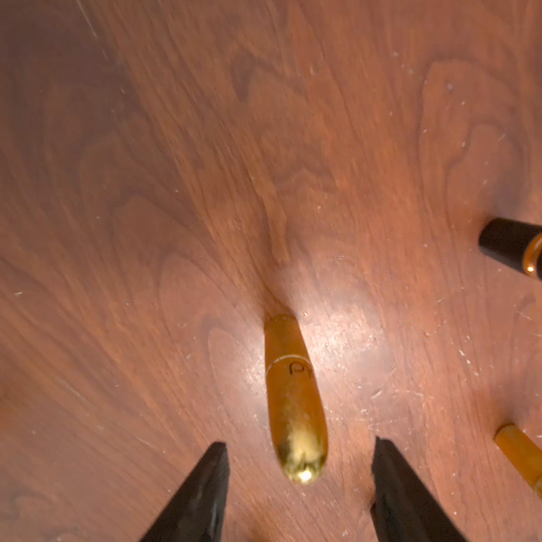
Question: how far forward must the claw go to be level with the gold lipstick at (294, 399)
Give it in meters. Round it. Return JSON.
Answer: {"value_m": 0.01}

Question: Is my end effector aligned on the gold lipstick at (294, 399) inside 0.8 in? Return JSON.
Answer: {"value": true}

